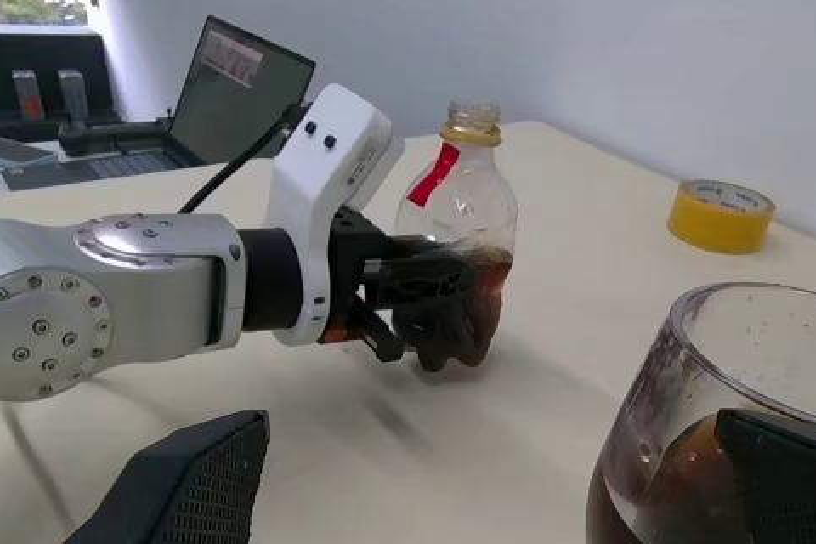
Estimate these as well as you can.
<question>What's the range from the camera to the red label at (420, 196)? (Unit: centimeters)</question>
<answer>37.3</answer>
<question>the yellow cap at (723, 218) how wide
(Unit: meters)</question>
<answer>0.085</answer>
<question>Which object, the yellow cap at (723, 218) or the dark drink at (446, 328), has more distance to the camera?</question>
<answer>yellow cap</answer>
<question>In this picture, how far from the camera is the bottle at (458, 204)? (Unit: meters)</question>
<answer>0.366</answer>
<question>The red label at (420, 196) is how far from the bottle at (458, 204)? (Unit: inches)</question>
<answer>0.9</answer>
